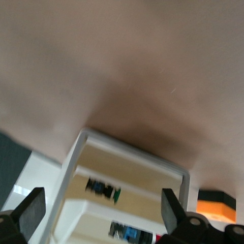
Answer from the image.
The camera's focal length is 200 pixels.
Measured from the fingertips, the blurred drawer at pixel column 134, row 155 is 11.3 inches away.
